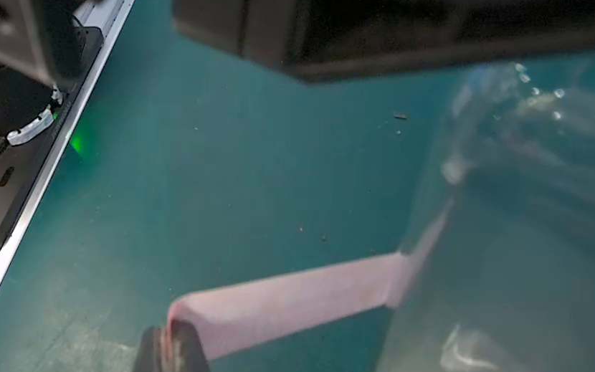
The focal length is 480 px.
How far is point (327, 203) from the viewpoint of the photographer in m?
0.299

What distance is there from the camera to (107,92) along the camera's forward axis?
1.165 ft

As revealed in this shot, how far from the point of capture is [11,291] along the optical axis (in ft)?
0.864

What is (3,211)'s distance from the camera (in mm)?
280

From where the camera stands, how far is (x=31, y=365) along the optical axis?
24.2cm

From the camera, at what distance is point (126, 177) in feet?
1.015

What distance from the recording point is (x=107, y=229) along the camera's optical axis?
287 millimetres

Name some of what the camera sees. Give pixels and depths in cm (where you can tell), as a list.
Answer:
- label (289, 297)
- tabletop (178, 168): 31.4 cm

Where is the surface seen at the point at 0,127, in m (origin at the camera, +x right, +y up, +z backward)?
(-0.205, 0.035, -0.296)

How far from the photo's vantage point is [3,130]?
0.981 feet

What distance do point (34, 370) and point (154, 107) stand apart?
7.06 inches

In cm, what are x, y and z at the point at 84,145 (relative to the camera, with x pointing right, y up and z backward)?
(-15.2, 2.5, -32.5)
